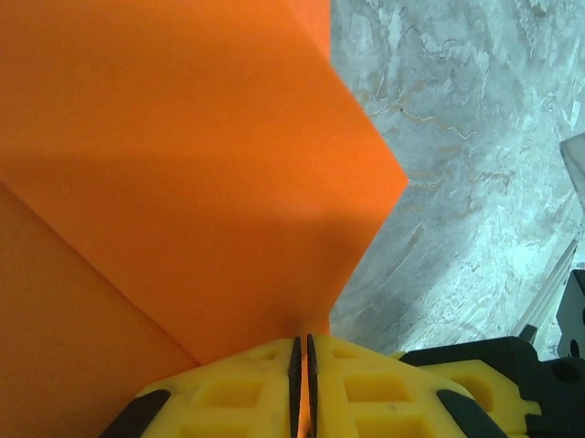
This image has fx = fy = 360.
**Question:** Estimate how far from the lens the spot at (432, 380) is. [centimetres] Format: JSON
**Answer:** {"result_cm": 6.4}

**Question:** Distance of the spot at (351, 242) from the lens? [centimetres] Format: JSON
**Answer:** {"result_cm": 9.8}

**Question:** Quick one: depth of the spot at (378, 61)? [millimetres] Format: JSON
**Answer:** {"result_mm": 87}

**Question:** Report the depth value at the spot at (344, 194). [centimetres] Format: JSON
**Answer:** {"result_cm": 9.0}

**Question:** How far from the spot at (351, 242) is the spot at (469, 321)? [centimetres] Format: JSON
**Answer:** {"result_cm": 16.0}

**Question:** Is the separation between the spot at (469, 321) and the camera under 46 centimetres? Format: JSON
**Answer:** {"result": true}

